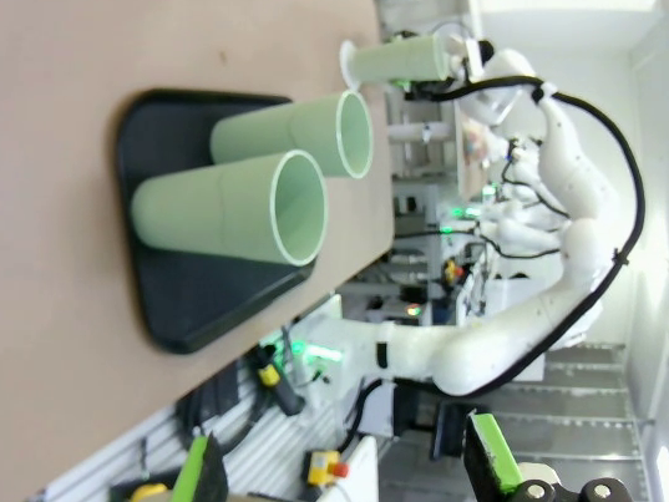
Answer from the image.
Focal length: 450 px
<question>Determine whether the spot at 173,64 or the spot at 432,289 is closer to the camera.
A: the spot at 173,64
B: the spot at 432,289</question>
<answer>A</answer>
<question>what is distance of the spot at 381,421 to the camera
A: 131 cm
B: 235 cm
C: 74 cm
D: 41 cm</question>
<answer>B</answer>
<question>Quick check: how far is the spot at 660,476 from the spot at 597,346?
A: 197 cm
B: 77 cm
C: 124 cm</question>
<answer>A</answer>
